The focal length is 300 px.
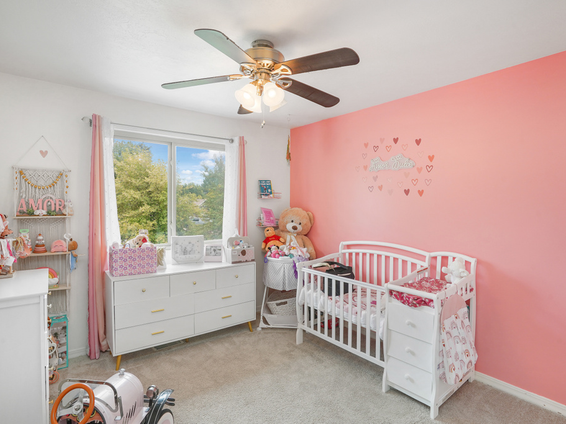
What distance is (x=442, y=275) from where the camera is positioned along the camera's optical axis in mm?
2700

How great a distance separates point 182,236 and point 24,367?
1.85 meters

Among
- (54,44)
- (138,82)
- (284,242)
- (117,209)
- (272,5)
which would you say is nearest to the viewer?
(272,5)

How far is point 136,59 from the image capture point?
216 centimetres

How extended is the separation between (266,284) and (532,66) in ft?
10.2

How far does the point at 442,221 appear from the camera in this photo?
272cm

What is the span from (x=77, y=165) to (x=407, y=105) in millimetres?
3199

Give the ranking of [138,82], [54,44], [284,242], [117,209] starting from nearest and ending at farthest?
[54,44] → [138,82] → [117,209] → [284,242]

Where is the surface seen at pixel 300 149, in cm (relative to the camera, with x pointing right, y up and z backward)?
(24, 86, -415)

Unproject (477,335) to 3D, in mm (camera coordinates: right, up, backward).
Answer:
(1611, -1026, -2515)

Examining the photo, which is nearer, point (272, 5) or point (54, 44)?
point (272, 5)

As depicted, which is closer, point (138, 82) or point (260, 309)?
point (138, 82)

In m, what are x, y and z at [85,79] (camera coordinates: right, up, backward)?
(-1.69, 1.13, -2.50)

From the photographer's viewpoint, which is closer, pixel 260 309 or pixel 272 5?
pixel 272 5

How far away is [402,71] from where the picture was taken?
2362mm

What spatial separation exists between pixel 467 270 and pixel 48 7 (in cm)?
338

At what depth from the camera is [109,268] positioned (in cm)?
281

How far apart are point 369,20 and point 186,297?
2.69 meters

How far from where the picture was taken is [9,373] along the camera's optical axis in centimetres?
149

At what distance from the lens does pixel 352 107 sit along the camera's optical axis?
3274mm

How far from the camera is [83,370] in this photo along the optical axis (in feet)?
8.26

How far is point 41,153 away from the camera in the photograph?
2.58 metres

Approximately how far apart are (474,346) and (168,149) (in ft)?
11.6
